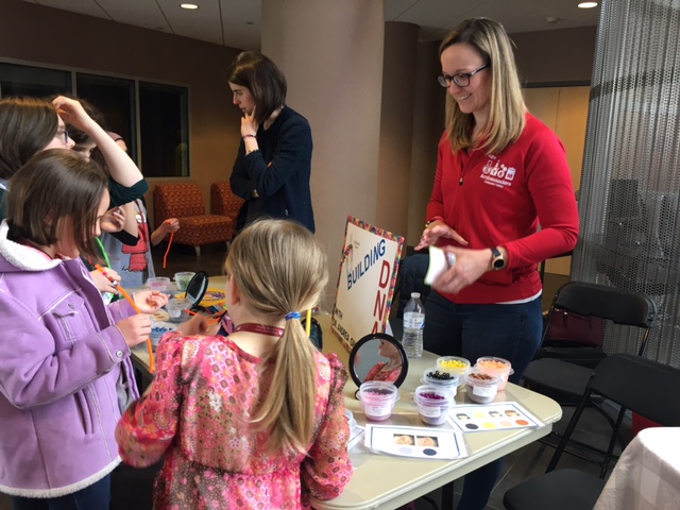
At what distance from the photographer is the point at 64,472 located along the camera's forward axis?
1289 millimetres

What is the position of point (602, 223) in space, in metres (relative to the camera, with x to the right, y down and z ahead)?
(1.72, -0.20, 3.58)

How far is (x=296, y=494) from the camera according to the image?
3.57ft

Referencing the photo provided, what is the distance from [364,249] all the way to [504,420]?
0.68 meters

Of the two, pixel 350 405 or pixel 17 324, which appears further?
pixel 350 405

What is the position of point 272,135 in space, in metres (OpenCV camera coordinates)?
(-0.31, -0.54, 2.48)

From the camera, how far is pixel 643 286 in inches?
121

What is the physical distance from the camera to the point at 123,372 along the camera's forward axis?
1.49m

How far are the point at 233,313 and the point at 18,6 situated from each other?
269 inches

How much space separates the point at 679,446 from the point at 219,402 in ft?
3.41

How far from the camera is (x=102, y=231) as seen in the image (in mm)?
2135

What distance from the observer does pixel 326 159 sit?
407 cm

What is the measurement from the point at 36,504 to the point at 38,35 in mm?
6657

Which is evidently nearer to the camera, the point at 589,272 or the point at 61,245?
the point at 61,245

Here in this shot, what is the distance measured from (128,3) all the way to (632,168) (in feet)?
18.2

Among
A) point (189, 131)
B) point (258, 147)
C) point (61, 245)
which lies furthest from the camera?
point (189, 131)

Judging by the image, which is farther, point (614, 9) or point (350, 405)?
point (614, 9)

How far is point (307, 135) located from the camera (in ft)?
7.89

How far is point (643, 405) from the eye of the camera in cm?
168

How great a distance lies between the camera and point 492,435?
134cm

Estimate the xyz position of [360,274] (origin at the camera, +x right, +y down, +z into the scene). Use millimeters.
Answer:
(68, 65, 1807)

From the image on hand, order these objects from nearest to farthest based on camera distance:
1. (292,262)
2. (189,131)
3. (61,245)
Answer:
(292,262) < (61,245) < (189,131)

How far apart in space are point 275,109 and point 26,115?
1.07 meters
